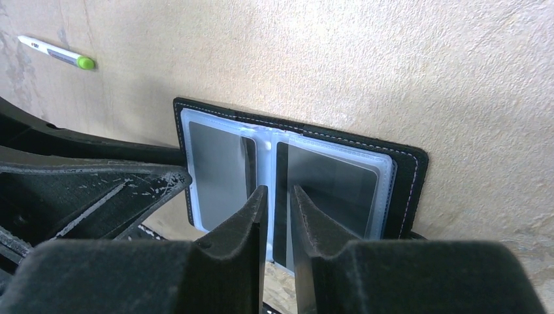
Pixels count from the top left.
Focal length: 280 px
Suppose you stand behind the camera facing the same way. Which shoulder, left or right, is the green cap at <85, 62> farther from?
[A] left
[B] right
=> [B] right
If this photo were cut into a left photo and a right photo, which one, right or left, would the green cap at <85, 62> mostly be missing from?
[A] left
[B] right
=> [B] right
